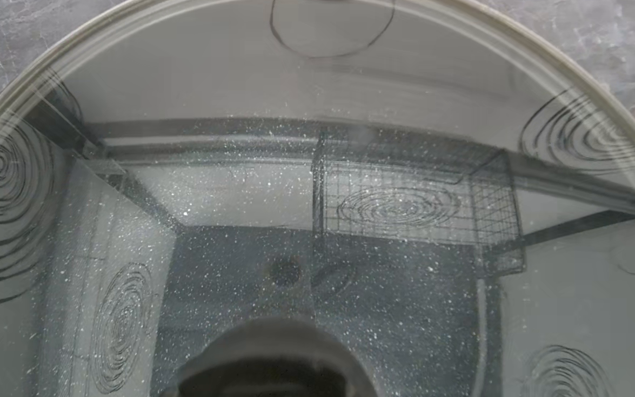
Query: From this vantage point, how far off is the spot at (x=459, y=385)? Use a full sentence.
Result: The spot at (x=459, y=385) is at a depth of 0.217m.
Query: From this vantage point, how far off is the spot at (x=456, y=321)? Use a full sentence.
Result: The spot at (x=456, y=321) is at a depth of 0.220m.
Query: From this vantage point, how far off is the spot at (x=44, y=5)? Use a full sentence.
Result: The spot at (x=44, y=5) is at a depth of 0.226m.
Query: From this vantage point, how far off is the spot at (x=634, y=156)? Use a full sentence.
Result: The spot at (x=634, y=156) is at a depth of 0.147m.
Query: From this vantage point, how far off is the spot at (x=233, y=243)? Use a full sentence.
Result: The spot at (x=233, y=243) is at a depth of 0.218m.
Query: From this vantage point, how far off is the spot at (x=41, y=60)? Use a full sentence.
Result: The spot at (x=41, y=60) is at a depth of 0.132m.
